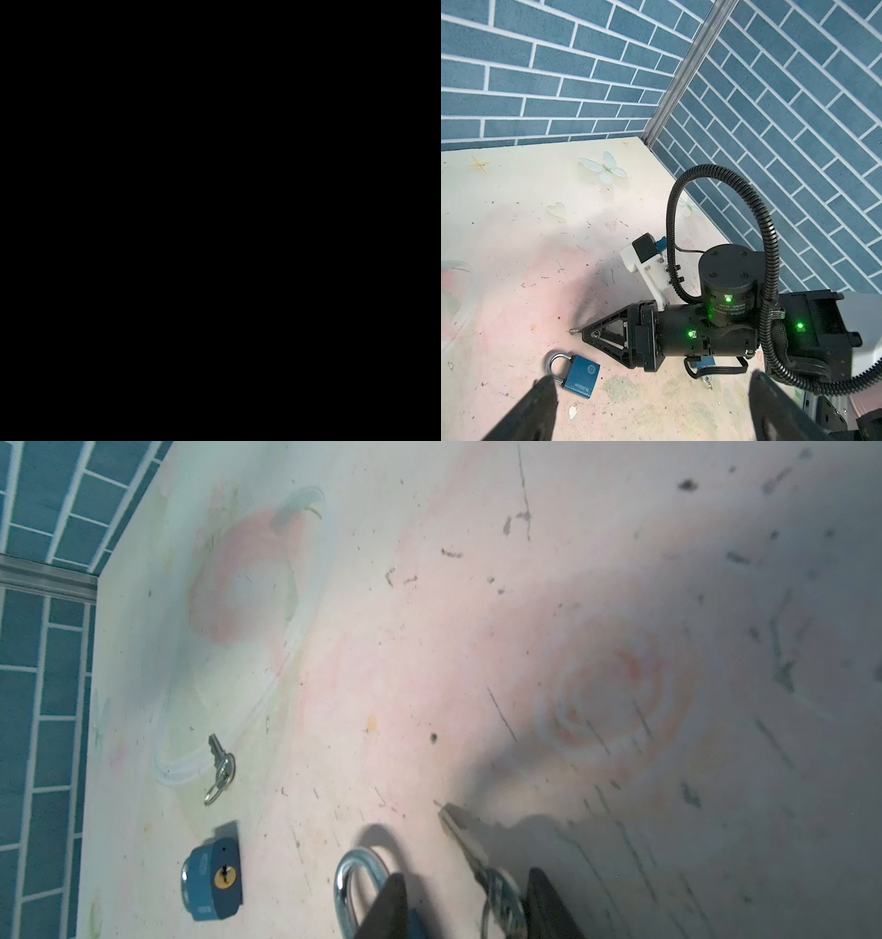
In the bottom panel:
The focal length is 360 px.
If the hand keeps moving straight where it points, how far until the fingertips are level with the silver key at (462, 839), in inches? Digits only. 0.7
